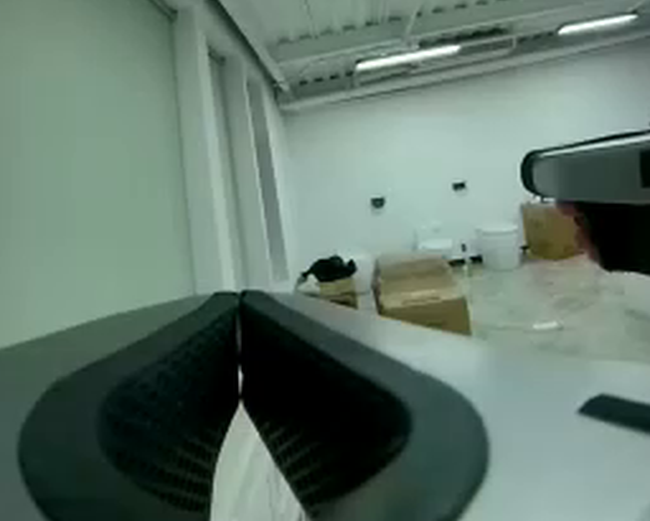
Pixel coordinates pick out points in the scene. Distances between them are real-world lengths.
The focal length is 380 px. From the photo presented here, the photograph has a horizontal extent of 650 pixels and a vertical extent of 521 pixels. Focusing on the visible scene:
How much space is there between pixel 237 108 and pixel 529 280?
3.619 metres

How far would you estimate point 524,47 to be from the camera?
4.763m

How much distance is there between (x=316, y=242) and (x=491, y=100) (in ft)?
10.763

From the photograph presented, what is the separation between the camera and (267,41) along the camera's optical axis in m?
3.419

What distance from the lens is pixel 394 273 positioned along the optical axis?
10.412 feet

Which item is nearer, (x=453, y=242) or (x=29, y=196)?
(x=29, y=196)

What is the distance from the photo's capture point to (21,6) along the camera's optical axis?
0.746 m

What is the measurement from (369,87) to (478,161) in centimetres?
190.8

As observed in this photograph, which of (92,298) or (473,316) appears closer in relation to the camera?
(92,298)

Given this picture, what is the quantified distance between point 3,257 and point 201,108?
4.962 ft

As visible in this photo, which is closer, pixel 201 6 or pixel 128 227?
pixel 128 227

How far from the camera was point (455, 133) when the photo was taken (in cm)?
531.7

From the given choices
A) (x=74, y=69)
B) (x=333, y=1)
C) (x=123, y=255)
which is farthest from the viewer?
(x=333, y=1)

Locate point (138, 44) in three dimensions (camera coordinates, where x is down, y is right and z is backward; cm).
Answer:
(-102.4, -91.3, -151.3)

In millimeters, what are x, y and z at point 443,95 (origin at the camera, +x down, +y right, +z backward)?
(-2252, 1796, -5204)

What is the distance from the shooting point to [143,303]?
159.8 centimetres

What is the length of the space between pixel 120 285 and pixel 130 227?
257 mm

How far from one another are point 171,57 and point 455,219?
4.615 metres

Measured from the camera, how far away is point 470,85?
5175mm

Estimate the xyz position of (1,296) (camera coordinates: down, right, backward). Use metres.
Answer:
(0.161, -0.812, -0.818)

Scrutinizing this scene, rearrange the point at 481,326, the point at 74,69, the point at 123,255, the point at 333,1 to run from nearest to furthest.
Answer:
the point at 74,69 < the point at 123,255 < the point at 333,1 < the point at 481,326

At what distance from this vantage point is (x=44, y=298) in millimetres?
989

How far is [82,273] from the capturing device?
117.8 cm
